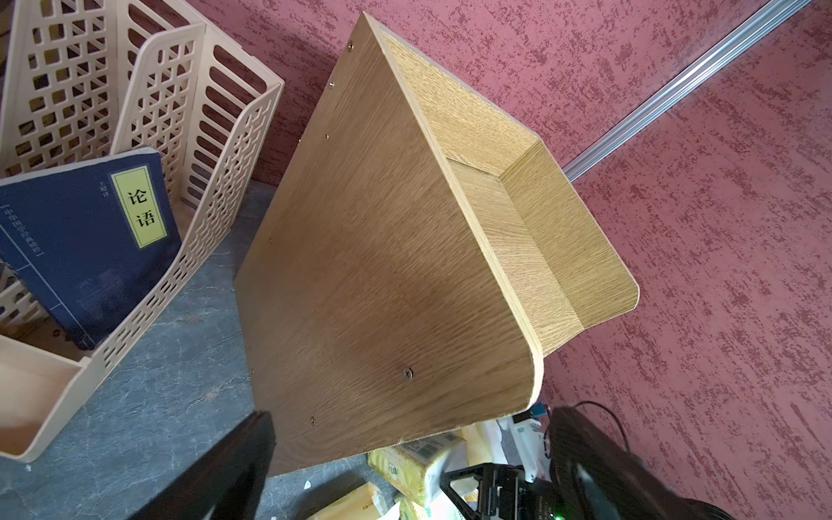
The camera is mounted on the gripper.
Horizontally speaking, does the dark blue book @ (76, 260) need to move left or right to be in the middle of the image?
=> right
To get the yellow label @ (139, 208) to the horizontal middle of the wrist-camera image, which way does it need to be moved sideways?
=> right
